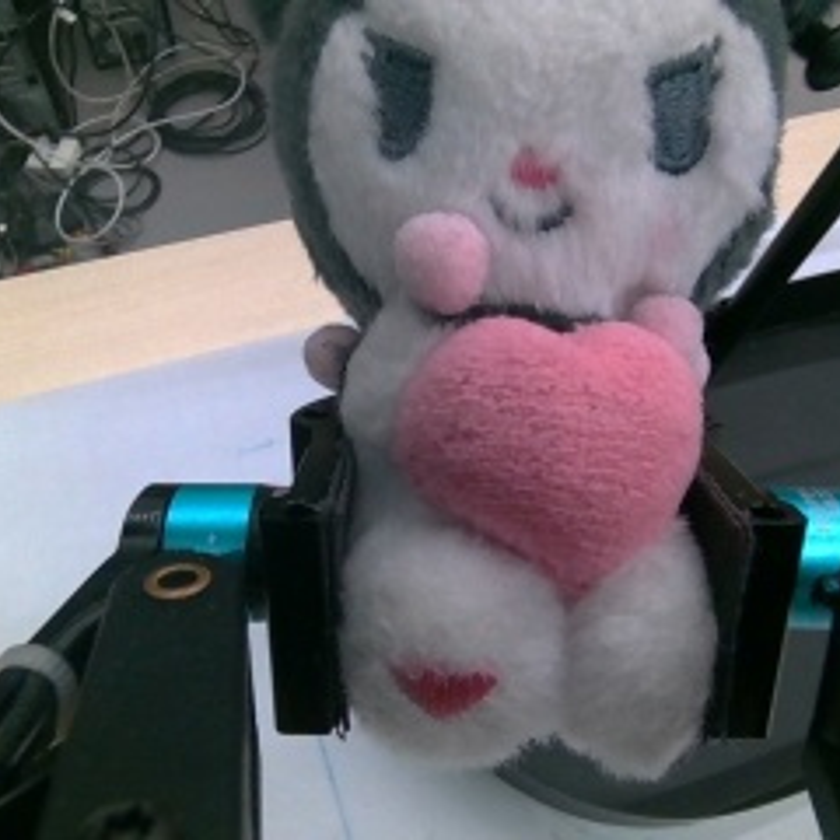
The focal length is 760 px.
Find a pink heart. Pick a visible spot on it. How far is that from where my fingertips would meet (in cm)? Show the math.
Where the fingertips would meet: at (488, 470), depth ≈ 11.4 cm
Pink heart: at (551, 418), depth ≈ 5.8 cm
Ahead = object depth - fingertip depth = 5.8 - 11.4 = -5.6 cm
Right of the fingertips ≈ 0.0 cm
Down from the fingertips ≈ -0.8 cm
Total distance = sqrt(ahead^2 + right^2 + down^2) = sqrt((-5.6)^2 + 0.0^2 + (-0.8)^2) = 5.7 cm
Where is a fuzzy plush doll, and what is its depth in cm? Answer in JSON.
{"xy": [530, 141], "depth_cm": 6.2}
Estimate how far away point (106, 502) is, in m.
0.26
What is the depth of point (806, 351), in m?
0.31
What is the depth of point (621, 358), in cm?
6.1
